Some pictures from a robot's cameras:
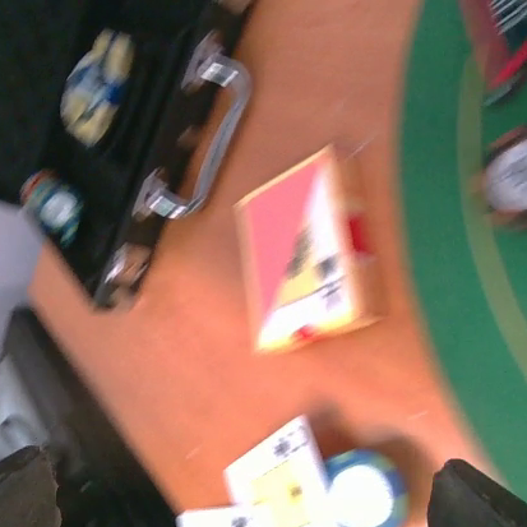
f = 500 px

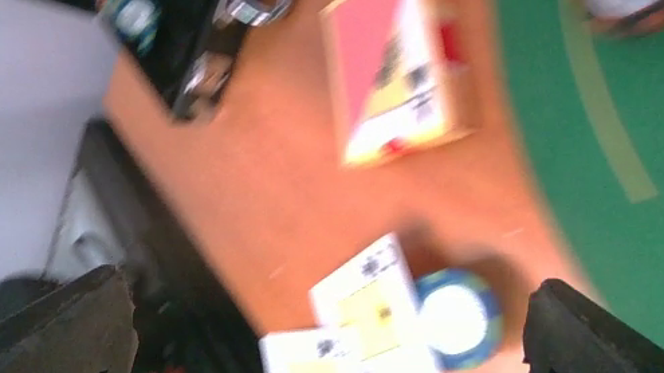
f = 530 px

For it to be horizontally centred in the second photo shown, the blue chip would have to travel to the left.
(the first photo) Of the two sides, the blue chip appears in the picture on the right.
